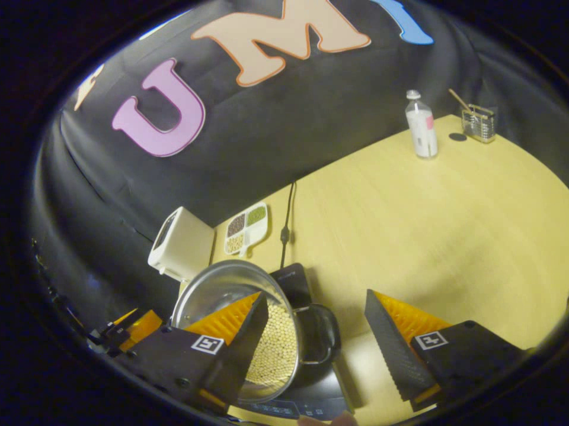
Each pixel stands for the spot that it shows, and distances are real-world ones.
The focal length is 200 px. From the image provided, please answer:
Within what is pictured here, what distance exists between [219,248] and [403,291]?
1.664 feet

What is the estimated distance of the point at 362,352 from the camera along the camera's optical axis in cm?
19.0

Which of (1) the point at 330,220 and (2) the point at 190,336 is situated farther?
(1) the point at 330,220

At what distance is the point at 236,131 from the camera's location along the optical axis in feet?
1.44

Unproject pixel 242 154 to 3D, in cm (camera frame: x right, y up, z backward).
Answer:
(-11.9, 18.1, -49.1)

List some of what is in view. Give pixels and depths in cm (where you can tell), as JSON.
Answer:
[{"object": "wooden table", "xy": [438, 213], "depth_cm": 26.2}, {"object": "wire holder", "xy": [480, 122]}, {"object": "pot", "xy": [219, 283], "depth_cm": 30.2}, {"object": "bottle", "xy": [422, 125], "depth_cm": 28.1}, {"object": "cooktop", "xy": [292, 276], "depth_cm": 29.6}]

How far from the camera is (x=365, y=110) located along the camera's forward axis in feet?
1.36

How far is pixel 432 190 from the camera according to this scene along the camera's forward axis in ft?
0.97

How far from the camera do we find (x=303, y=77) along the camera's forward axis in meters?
0.34

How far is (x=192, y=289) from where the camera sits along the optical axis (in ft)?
0.97

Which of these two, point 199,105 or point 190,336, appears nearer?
point 190,336

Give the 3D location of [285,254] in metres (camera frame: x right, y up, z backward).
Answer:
(0.002, -0.104, -0.410)

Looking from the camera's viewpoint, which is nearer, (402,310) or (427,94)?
(402,310)

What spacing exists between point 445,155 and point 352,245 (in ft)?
1.16

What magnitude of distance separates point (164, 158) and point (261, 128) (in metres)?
0.29

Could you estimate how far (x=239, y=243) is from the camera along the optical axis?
0.49 metres

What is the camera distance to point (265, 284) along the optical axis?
0.26 meters

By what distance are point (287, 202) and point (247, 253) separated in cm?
19.3
